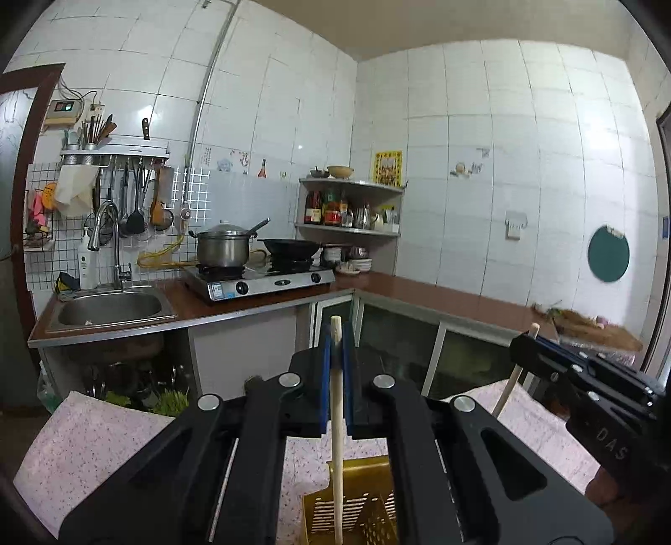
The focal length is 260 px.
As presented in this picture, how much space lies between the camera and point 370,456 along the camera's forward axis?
0.341 metres

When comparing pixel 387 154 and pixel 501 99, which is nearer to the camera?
pixel 501 99

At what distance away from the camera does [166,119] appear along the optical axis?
0.983 meters

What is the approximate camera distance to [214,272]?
1.055m

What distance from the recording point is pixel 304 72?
1.568 m

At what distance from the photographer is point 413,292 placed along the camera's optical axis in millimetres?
1466

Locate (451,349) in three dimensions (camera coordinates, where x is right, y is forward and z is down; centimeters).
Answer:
(56.4, 112.4, 39.8)

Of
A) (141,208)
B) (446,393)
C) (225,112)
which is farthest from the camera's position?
(225,112)

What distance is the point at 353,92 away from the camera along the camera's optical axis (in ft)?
6.617

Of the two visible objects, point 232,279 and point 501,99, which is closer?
point 232,279

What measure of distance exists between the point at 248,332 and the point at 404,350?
0.816 meters

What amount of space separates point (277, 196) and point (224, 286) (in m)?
0.917

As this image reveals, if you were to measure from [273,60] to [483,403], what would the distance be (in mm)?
2123

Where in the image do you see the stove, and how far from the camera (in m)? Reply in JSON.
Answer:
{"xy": [260, 285], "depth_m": 1.067}

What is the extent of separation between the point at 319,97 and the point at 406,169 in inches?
35.47

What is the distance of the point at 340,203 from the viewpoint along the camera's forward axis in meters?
1.796

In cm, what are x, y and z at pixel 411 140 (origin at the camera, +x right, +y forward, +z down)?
(58.3, 174.9, -97.1)

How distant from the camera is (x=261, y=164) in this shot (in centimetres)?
152.0
